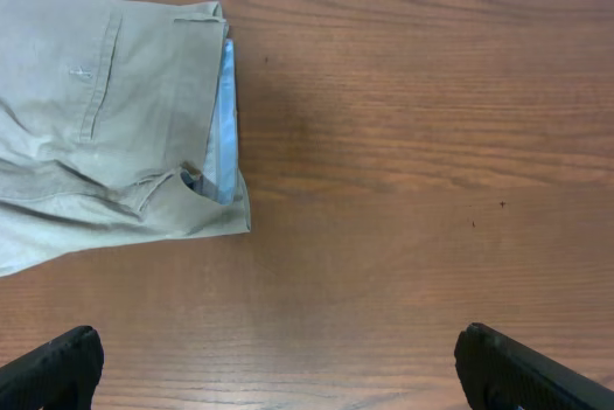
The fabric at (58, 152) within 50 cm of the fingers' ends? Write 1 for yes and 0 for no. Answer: 1
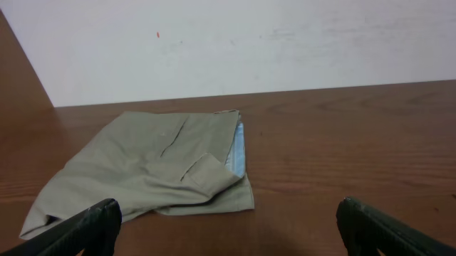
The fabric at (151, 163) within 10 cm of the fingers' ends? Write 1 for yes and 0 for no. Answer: 0
